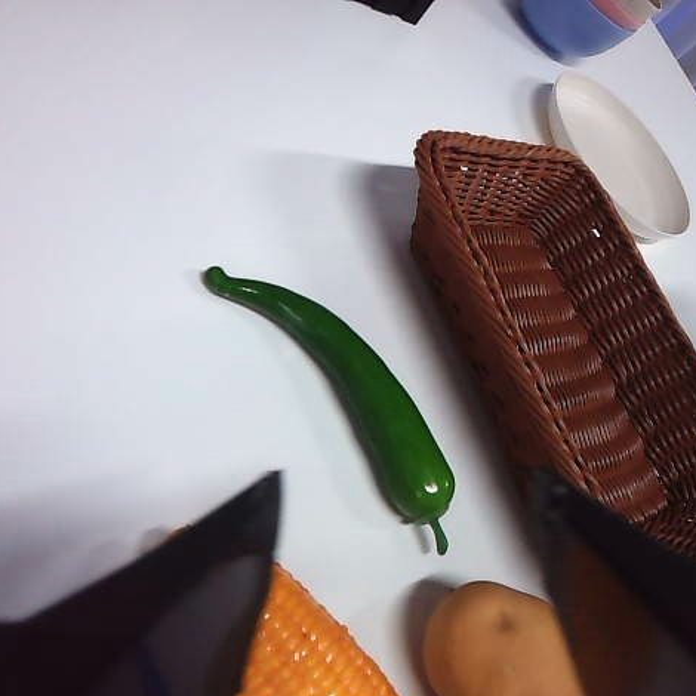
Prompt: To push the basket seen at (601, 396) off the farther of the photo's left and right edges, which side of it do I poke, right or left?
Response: right

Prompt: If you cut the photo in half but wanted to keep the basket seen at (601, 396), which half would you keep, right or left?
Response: right

